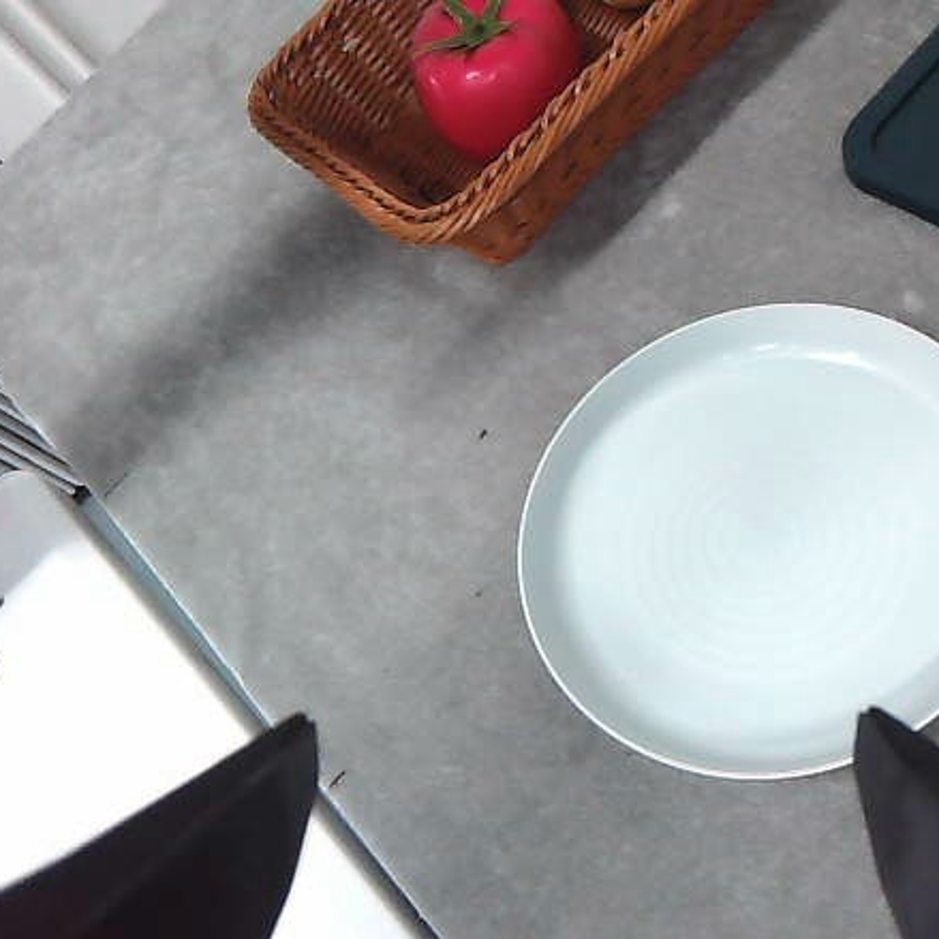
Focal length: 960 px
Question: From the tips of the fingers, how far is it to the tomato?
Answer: Estimated at 38.0 cm.

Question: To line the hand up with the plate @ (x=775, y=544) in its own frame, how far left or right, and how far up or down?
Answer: Move the gripper 7.0 cm to the right and 6.9 cm down.

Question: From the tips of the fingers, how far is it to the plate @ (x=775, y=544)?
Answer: Estimated at 24.5 cm.

